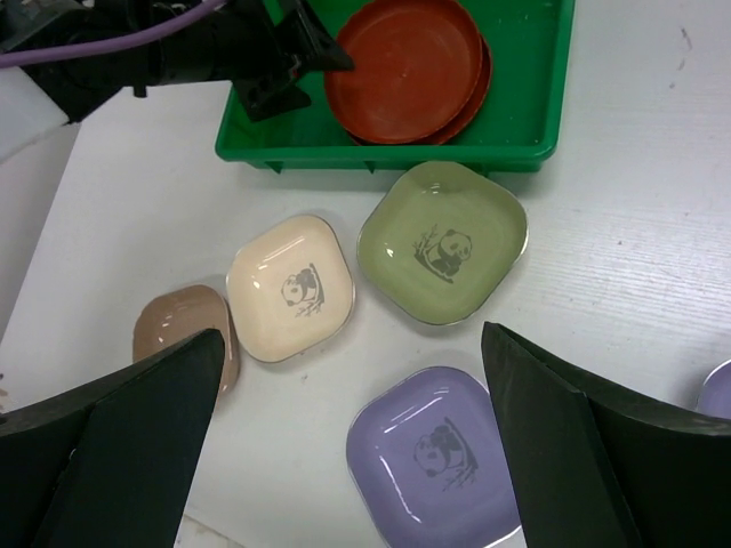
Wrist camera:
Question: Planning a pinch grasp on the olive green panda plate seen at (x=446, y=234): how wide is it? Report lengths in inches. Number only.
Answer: 5.5

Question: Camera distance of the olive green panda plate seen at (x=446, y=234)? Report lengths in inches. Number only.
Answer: 17.8

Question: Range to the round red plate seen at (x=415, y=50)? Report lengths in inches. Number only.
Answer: 19.3

